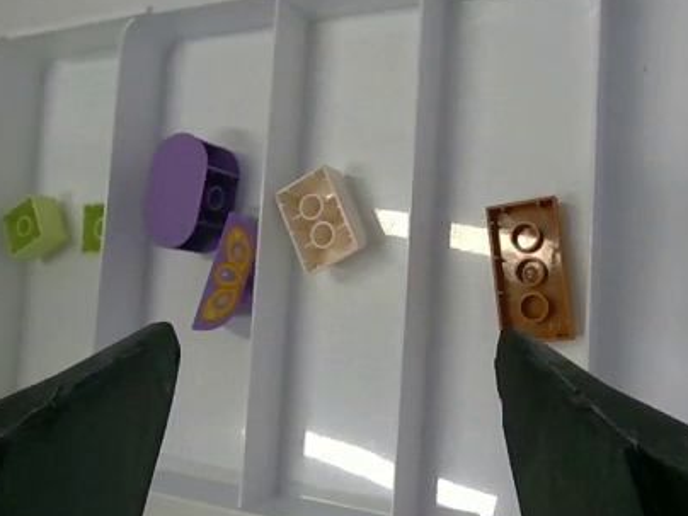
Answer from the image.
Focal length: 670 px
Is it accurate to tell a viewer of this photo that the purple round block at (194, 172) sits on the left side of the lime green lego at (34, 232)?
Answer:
no
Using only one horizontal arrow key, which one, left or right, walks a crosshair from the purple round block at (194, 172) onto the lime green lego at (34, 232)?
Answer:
left
